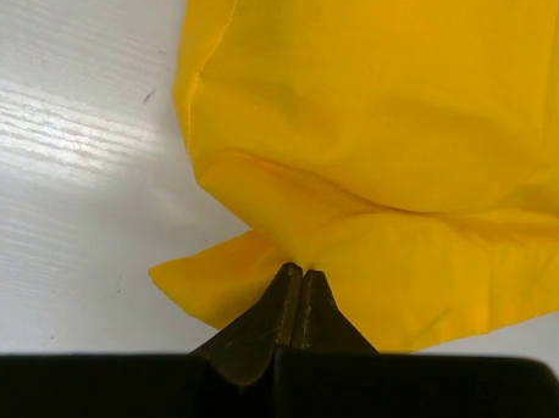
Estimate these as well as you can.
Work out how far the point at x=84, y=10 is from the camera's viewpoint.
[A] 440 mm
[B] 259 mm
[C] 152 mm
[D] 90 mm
[B] 259 mm
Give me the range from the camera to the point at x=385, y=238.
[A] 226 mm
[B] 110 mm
[A] 226 mm
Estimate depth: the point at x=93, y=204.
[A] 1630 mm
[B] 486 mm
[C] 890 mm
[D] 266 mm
[D] 266 mm
